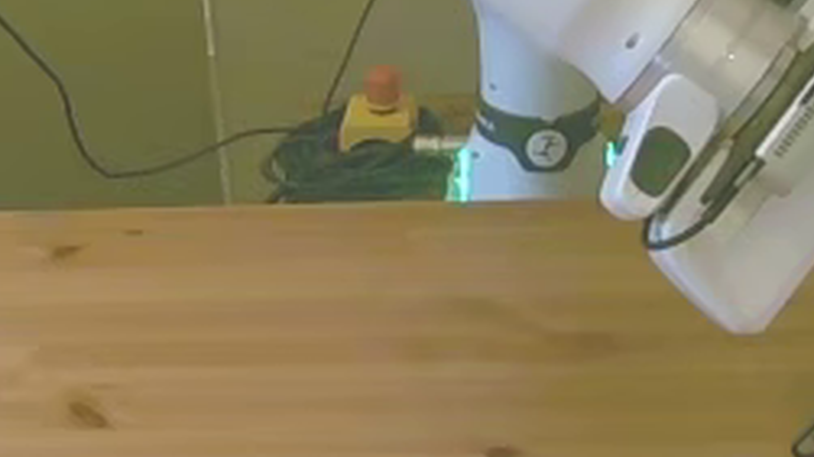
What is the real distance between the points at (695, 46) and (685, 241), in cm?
9.3
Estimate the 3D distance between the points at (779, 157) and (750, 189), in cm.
2.1
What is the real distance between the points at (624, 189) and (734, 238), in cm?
6.1
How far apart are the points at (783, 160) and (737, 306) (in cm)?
7.4
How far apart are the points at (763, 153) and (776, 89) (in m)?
0.032
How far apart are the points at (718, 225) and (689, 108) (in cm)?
6.2
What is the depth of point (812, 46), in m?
0.615
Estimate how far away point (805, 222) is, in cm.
62.0
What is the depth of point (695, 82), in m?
0.598
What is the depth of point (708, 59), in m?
0.594
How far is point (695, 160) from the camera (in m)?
0.606
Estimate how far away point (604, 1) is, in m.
0.599
